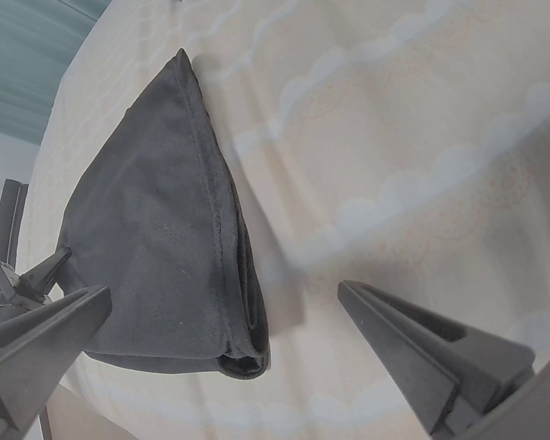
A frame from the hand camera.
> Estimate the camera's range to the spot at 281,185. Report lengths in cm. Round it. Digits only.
14
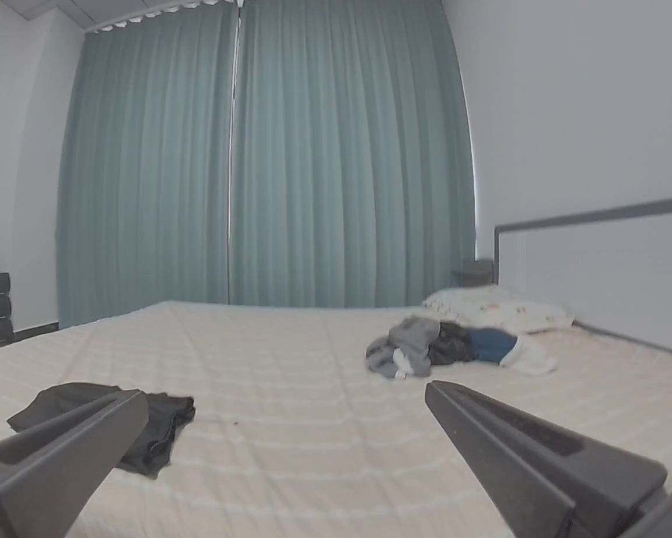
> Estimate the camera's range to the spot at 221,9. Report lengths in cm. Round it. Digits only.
184
